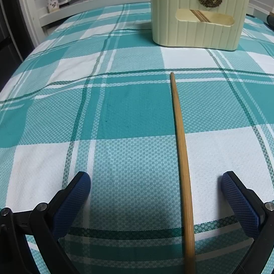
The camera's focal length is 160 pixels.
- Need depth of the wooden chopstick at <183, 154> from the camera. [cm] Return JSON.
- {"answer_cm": 11.6}
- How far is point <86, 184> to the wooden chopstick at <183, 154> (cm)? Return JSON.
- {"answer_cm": 7.7}
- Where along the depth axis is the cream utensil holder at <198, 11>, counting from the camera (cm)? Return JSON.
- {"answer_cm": 15.5}
